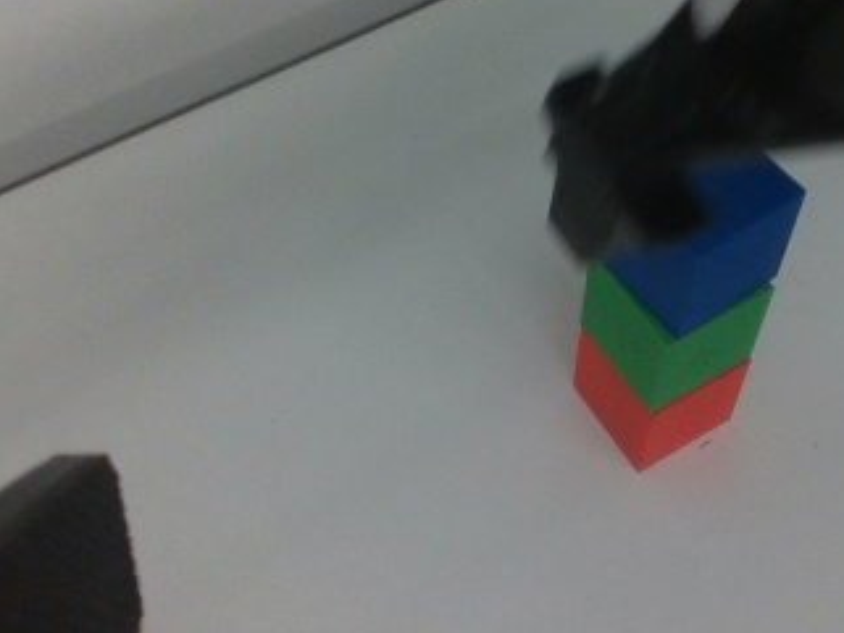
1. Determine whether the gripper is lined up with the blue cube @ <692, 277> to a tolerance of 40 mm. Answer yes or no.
no
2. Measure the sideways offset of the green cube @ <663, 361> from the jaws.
Best guess: 40 mm to the right.
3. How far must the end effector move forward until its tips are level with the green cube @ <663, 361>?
282 mm forward.
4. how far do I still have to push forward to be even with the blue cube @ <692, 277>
About 259 mm, forward only.
